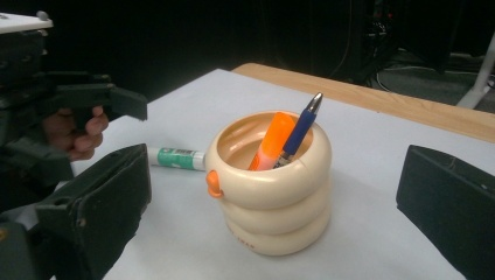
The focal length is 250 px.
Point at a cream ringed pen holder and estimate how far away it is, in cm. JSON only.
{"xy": [273, 201], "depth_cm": 17.4}
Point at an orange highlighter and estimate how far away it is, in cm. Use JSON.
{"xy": [283, 125], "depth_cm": 21.5}
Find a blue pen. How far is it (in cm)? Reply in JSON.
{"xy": [308, 114], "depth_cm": 19.6}
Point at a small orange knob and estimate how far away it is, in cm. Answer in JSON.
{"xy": [215, 191], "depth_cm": 18.8}
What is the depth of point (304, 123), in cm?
19.8
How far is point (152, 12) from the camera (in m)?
1.00
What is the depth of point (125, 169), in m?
0.07
